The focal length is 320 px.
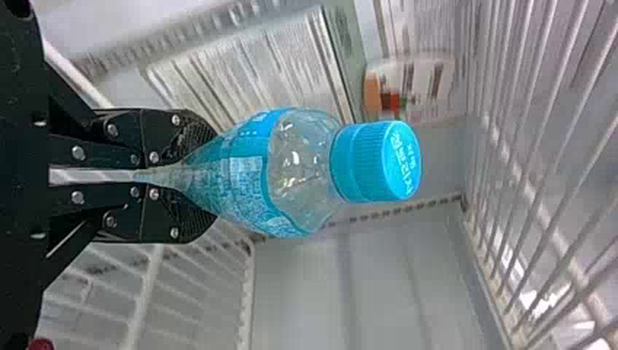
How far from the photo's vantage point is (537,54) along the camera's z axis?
152 mm

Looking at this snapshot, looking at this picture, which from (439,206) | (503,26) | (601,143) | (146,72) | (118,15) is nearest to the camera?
(601,143)

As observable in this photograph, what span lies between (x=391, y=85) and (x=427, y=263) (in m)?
0.232

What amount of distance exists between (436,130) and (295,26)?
16.0cm

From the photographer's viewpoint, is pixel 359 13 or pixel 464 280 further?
pixel 464 280

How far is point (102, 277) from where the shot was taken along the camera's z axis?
492 millimetres

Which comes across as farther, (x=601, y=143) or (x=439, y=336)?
(x=439, y=336)

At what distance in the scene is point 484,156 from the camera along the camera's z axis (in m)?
0.264

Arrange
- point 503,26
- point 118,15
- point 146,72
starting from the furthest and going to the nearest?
point 146,72
point 118,15
point 503,26

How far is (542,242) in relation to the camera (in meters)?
0.190

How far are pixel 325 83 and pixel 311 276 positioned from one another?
0.257 m

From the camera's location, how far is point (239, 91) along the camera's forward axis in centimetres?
25.4

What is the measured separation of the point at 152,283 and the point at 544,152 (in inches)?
10.99

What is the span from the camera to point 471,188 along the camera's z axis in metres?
0.327

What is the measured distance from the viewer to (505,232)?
0.252 meters

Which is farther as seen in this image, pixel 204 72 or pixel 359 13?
pixel 204 72

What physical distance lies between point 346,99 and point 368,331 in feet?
0.856

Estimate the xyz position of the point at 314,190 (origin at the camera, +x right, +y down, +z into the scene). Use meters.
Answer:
(0.000, 0.007, 0.127)

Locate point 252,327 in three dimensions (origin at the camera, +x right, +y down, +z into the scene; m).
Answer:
(-0.075, 0.190, 0.389)

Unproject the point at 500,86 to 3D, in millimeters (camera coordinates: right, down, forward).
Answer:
(121, -56, 203)

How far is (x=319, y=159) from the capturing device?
0.408ft

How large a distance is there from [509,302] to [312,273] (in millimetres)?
219

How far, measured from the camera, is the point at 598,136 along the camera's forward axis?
126mm
